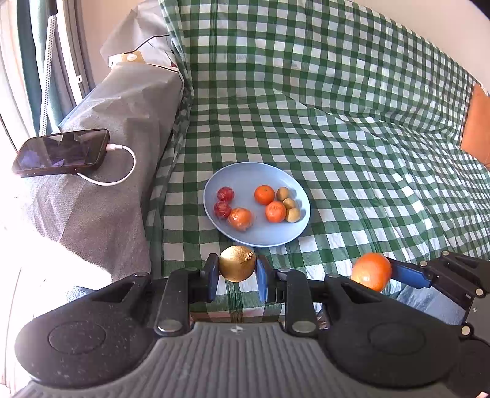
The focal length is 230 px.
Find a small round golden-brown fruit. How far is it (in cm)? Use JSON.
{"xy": [237, 260], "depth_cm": 13.2}
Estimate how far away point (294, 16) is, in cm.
50.6
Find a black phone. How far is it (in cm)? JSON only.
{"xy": [69, 152], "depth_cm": 23.2}
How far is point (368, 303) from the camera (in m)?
0.065
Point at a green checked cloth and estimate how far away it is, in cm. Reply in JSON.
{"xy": [327, 93], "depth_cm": 67.2}
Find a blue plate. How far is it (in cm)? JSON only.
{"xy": [244, 177], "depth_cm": 45.8}
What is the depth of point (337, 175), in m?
0.515
